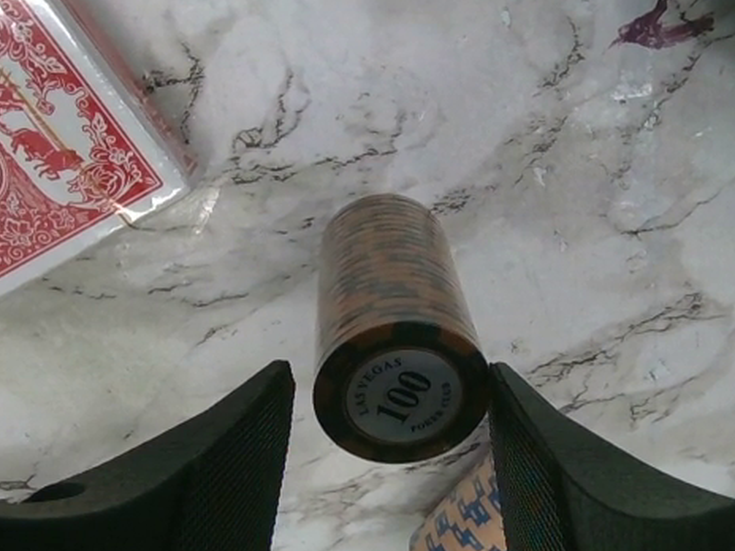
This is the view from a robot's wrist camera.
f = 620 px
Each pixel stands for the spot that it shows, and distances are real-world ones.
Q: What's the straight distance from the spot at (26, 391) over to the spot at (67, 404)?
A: about 1.3 cm
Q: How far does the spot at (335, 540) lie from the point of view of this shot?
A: about 25.4 cm
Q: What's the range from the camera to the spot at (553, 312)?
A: about 20.9 cm
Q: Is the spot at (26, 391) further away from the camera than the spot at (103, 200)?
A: yes
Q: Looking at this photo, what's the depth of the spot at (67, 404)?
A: about 21.6 cm
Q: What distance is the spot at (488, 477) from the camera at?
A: about 21.2 cm
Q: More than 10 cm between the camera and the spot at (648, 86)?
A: yes
